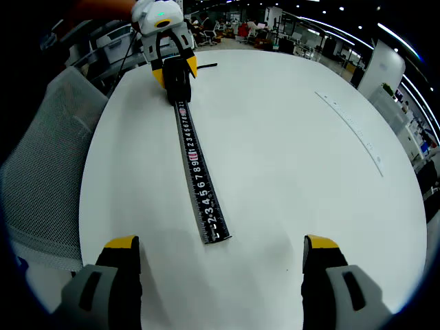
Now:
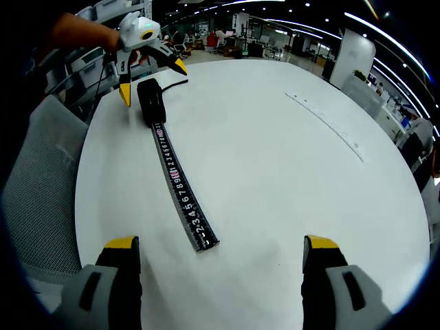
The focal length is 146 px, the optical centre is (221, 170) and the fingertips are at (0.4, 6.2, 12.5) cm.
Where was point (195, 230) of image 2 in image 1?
[207, 220]
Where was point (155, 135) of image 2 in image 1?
[178, 113]
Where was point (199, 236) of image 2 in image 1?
[209, 227]
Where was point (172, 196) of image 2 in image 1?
[187, 179]
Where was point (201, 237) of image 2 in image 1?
[211, 228]
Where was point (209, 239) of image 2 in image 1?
[220, 232]
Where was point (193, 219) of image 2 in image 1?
[206, 208]
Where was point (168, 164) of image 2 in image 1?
[187, 145]
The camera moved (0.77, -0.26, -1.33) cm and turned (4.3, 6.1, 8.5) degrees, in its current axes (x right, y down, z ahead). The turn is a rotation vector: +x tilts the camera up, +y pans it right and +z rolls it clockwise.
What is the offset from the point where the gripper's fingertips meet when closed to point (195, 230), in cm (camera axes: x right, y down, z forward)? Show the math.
In image 1: (207, 220)
Lens distortion: small
Without the rotation = (207, 220) rotated by (-4.3, -6.1, -8.5) degrees = (199, 236)
Disparity in y = 236 − 230 = 6 px, too small to triangulate
Estimated depth ≈ 14.0 cm
Right of the camera ≈ -2.7 cm
Down from the camera ≈ 6.3 cm
From the fingertips = (right, down, depth) − fingertips = (-2.7, 6.3, 14.0) − (0.4, 6.2, 12.5) = (-3.1, 0.1, 1.5) cm
Between the fingers? maybe
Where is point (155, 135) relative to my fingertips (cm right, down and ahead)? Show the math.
In image 1: (178, 113)
Lens distortion: small
Without the rotation = (178, 113) rotated by (-4.3, -6.1, -8.5) degrees = (154, 131)
Disparity in y = 131 − 135 = -4 px, too small to triangulate
Estimated depth ≈ 23.1 cm
Right of the camera ≈ -11.5 cm
Down from the camera ≈ -6.1 cm
From the fingertips = (right, down, depth) − fingertips = (-11.5, -6.1, 23.1) − (0.4, 6.2, 12.5) = (-11.9, -12.3, 10.6) cm
Between the fingers? no
